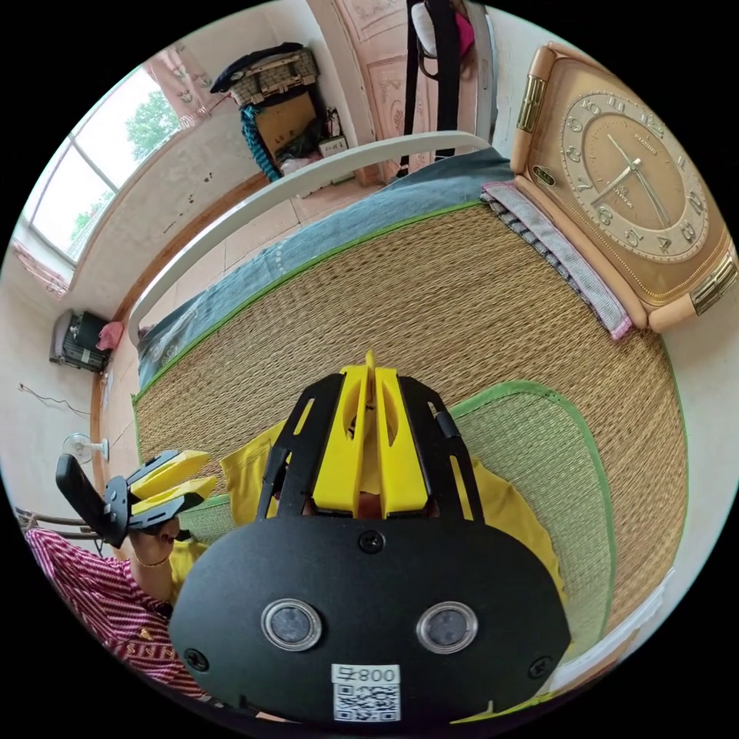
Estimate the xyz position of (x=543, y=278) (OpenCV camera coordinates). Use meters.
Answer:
(0.255, -0.145, 0.243)

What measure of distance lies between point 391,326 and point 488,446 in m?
0.18

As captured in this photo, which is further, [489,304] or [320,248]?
[320,248]

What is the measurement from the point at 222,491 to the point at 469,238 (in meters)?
0.55

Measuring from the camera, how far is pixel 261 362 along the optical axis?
0.954ft

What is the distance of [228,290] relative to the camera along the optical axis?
34.2 centimetres

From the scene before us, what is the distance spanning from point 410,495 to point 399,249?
12.94 inches

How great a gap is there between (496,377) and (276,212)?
2.01m

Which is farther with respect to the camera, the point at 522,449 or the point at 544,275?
the point at 544,275

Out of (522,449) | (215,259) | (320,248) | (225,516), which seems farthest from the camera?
(215,259)

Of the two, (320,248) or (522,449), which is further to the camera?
(320,248)

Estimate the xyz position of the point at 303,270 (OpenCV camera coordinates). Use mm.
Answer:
(-112, -170, 316)

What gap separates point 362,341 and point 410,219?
0.24m

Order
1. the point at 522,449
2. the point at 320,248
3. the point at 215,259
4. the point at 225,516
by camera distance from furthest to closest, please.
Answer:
the point at 215,259
the point at 320,248
the point at 225,516
the point at 522,449

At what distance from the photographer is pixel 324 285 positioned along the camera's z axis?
11.88 inches

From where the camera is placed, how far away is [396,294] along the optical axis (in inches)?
10.93

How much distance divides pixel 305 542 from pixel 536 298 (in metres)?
0.35

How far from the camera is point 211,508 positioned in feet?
0.81

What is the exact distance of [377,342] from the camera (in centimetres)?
26.6

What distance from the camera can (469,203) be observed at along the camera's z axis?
29.6 centimetres

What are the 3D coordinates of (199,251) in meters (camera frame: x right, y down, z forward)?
(-0.313, -0.224, 0.277)

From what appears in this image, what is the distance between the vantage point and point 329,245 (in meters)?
0.32

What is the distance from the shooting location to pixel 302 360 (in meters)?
0.28
